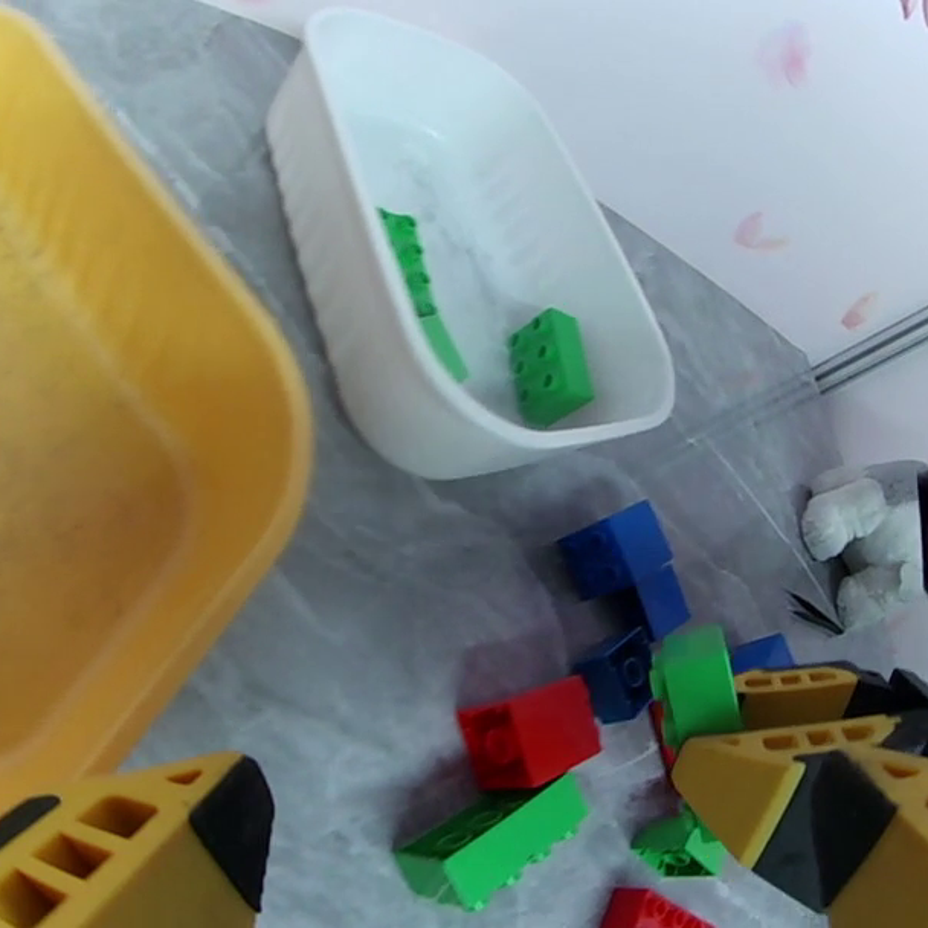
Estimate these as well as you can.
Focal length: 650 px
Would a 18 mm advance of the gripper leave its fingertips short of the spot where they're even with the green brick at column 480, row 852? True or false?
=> true
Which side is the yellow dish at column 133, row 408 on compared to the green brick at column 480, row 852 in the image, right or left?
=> left
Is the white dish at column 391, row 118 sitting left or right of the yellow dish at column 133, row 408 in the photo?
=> right
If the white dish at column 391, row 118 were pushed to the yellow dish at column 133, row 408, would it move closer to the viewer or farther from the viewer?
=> closer
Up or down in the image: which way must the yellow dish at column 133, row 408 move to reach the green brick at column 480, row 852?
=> down
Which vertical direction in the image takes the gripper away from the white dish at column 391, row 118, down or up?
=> down
